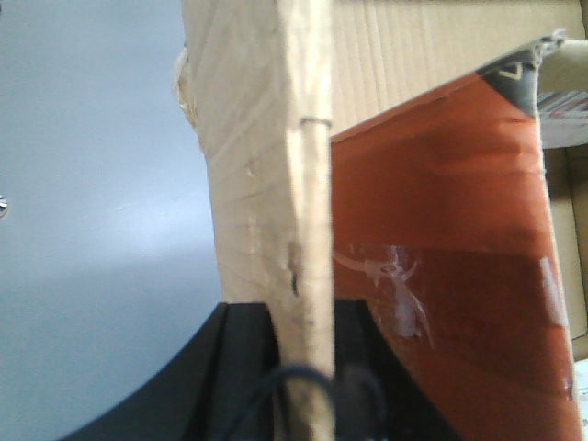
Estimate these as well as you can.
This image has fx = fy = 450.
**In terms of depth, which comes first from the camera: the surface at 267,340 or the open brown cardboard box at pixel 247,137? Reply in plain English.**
The surface at 267,340 and the open brown cardboard box at pixel 247,137 differ in depth, and the closer of them is the surface at 267,340.

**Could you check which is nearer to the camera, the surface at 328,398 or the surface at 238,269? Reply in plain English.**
When the surface at 328,398 and the surface at 238,269 are compared by distance to the camera, the closer is the surface at 328,398.

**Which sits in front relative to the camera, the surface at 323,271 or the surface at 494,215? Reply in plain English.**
Between the surface at 323,271 and the surface at 494,215, the one more in the foreground is the surface at 323,271.

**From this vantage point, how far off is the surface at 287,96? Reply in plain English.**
Judging by eye, the surface at 287,96 is 8.2cm from the camera.

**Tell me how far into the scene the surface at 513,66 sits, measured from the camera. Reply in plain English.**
From the lens, the surface at 513,66 is about 11.8cm away.

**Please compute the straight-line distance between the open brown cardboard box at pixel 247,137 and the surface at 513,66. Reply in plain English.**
The open brown cardboard box at pixel 247,137 and the surface at 513,66 sit about 7.1cm from each other.

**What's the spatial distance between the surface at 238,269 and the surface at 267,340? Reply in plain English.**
From the surface at 238,269 to the surface at 267,340 it is 6.2cm.

